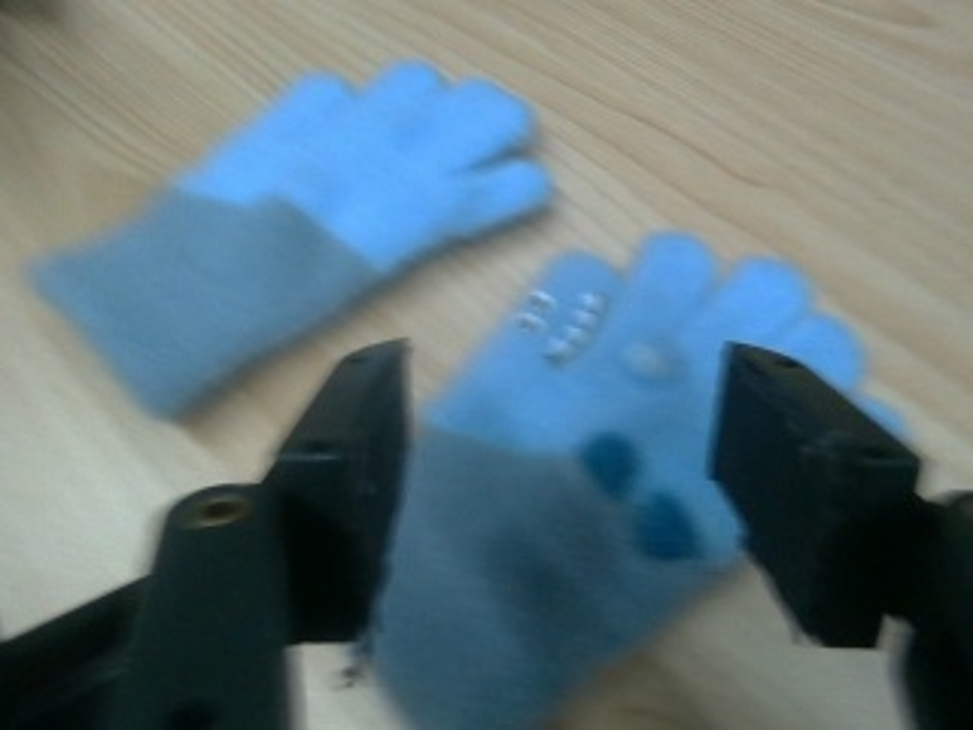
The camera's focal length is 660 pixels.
1. Say the depth of the light blue glove at (375,174). Report lengths in centimeters. Digits only.
17.6
2. Give the true size of the light blue glove at (375,174) along its longest axis. Report lengths in centimeters. Digits only.
12.8
